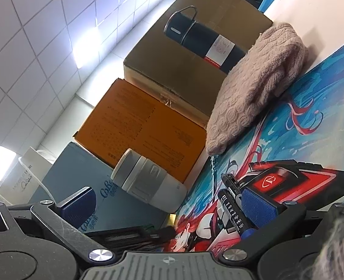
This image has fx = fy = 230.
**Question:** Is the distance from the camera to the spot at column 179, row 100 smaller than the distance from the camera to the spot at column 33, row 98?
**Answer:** yep

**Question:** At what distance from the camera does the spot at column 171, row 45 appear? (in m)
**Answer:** 0.535

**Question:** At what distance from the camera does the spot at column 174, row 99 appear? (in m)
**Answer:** 0.547

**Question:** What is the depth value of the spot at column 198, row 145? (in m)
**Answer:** 0.565

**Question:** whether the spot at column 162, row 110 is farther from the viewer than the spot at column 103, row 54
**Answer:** nope

